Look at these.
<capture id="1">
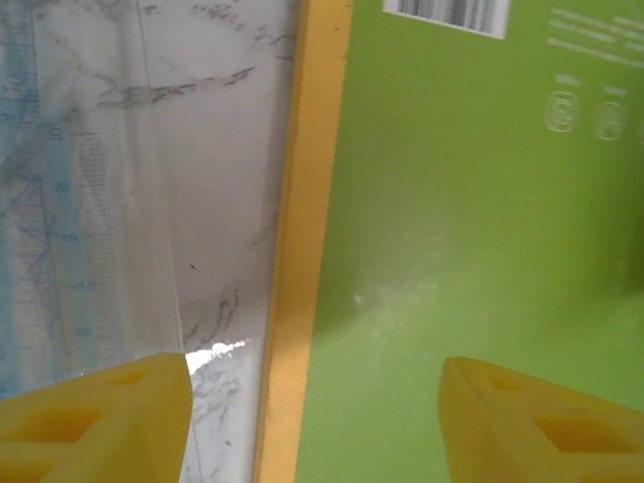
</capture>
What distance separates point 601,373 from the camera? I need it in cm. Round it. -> 17 centimeters
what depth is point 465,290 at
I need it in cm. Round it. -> 14 centimeters
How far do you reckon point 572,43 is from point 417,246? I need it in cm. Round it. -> 7 centimeters
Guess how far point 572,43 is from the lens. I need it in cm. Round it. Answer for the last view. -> 13 centimeters
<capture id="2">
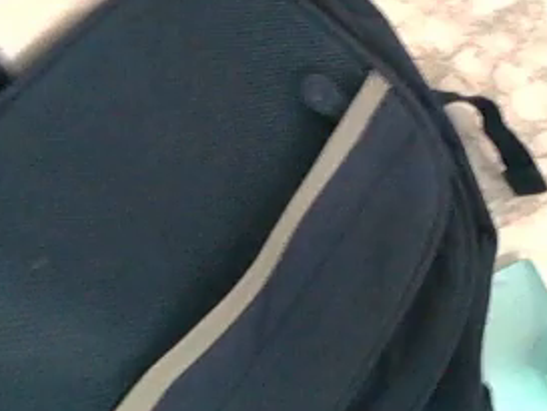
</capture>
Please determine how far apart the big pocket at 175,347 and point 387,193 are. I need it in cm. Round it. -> 10 centimeters
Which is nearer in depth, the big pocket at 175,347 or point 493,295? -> The big pocket at 175,347
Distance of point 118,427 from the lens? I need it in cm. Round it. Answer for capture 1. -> 6 centimeters
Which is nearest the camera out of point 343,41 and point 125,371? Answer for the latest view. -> Point 125,371
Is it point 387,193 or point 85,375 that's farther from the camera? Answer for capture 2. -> Point 387,193
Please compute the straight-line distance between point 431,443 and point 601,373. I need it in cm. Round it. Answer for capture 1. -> 7 centimeters
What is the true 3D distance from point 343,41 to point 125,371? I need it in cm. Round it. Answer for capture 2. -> 16 centimeters
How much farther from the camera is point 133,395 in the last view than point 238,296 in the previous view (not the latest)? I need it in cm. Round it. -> 14 centimeters
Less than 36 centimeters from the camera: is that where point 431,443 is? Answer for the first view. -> Yes
